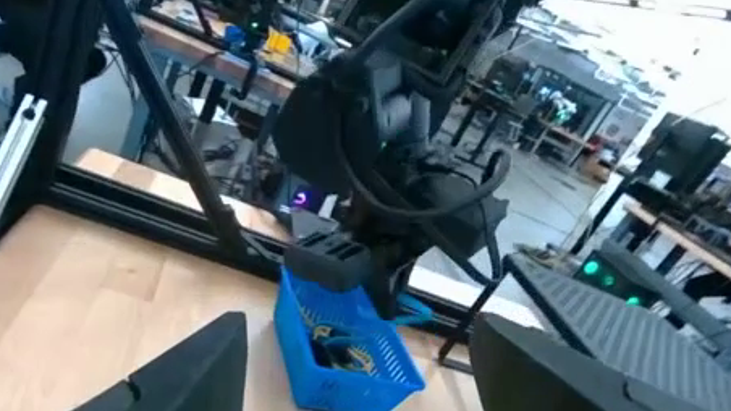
fingertips → the blue basket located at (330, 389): 0.344 metres
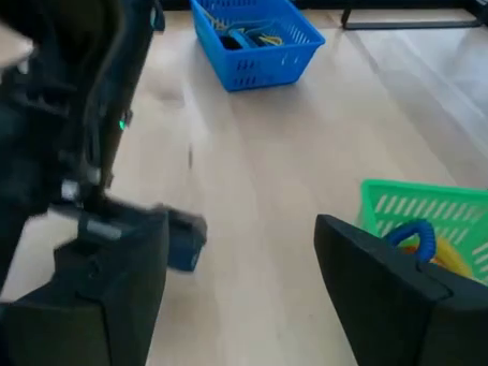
fingertips → the green basket located at (485, 220): 0.228 metres
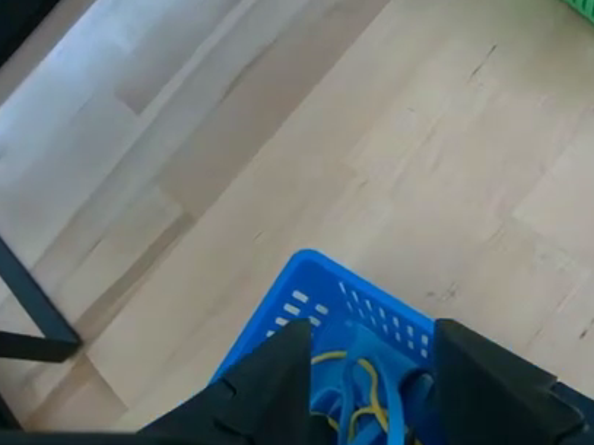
fingertips → the blue basket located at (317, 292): 0.112 metres
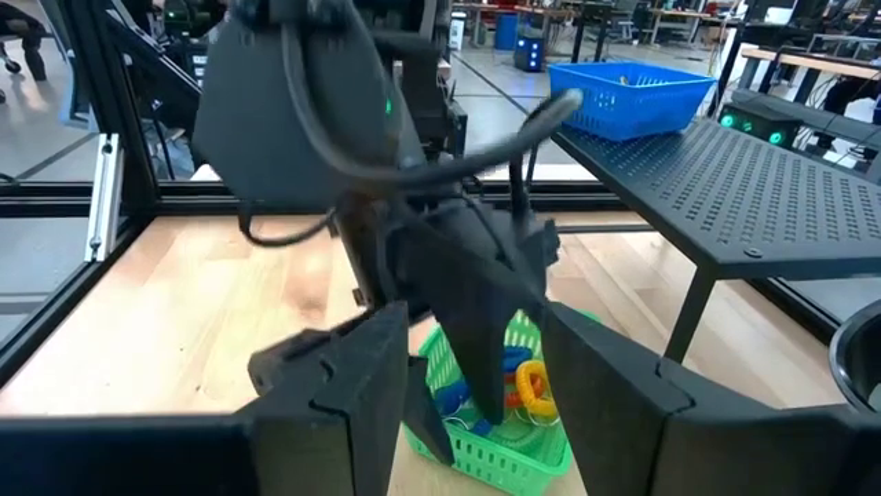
fingertips → the blue basket located at (647, 105): 0.408 metres
